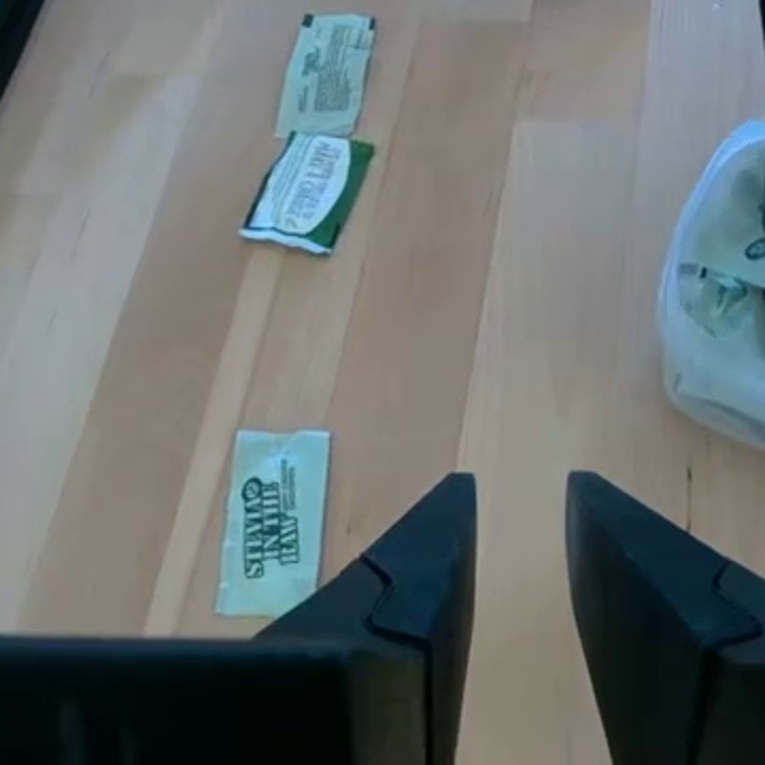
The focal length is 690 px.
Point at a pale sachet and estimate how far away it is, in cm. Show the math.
Pixel: (279, 466)
Edge pixels: (264, 614), (283, 434)
Size in pixels = sqrt((283 - 264)**2 + (614 - 434)**2) = 181 px
Real size ~ 5.9 cm
Distance = focal length * real size / size in pixels = 690 * 5.9 / 181 = 22.5 cm
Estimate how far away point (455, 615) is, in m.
0.076
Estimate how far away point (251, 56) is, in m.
0.302
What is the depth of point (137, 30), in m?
0.318
